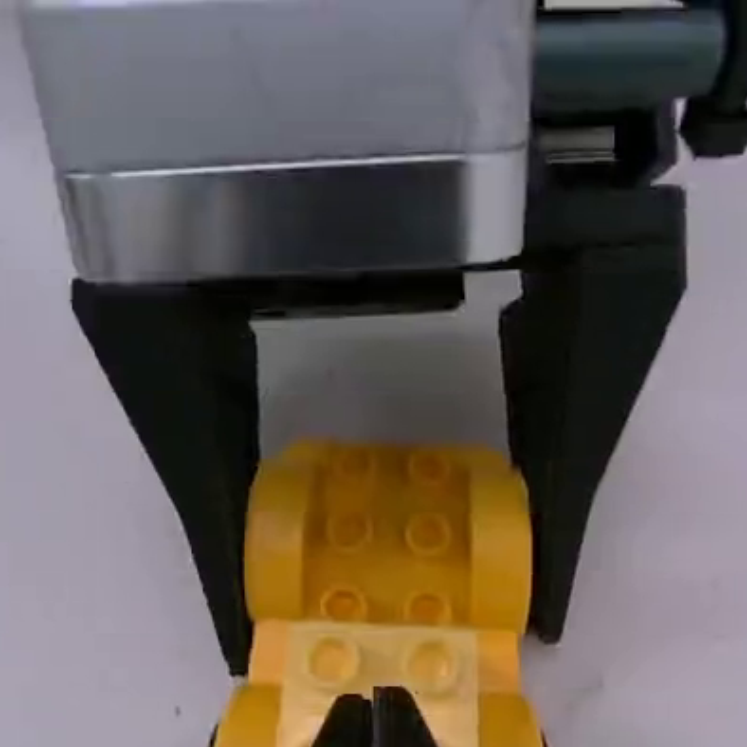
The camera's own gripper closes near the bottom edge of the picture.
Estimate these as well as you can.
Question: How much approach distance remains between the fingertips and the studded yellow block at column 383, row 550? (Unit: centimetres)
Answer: 5 cm.

